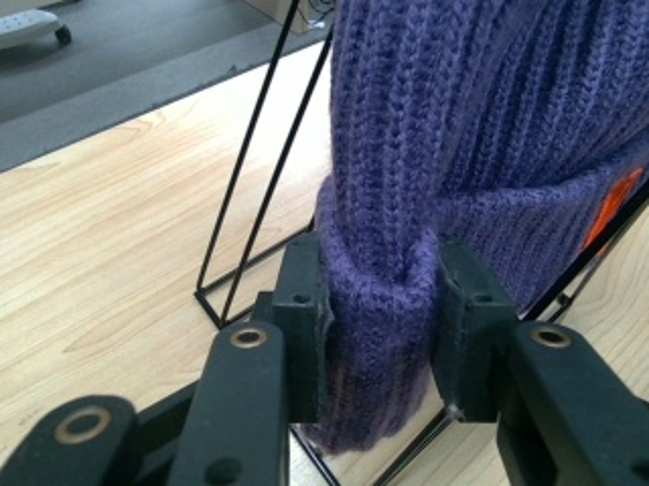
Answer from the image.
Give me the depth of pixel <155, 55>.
1502mm
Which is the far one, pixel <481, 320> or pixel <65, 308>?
Pixel <65, 308>
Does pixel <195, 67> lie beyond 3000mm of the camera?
No
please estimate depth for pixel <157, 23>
1631mm
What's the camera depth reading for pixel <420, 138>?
74mm
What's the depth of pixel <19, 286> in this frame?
289mm
